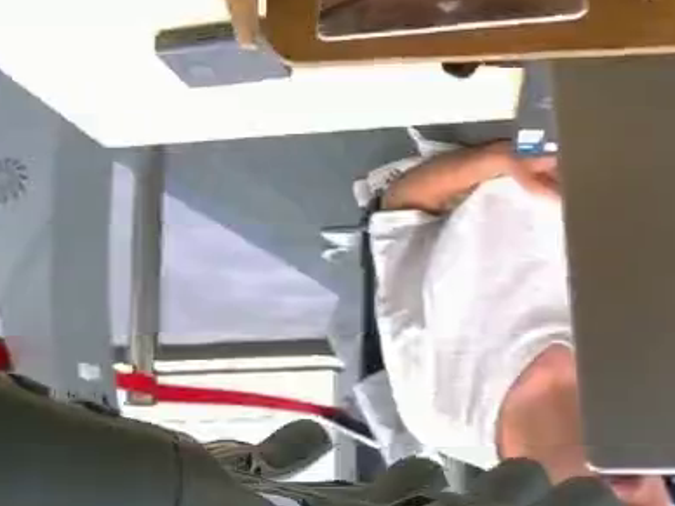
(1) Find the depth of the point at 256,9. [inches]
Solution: 8.1 inches
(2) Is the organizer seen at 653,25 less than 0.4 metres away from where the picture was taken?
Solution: Yep
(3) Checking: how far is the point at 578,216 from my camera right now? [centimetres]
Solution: 30.7 centimetres
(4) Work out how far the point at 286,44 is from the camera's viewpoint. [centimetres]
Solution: 19.6 centimetres
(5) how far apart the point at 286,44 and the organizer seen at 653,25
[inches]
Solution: 3.6 inches
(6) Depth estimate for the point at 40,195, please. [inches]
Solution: 54.0 inches
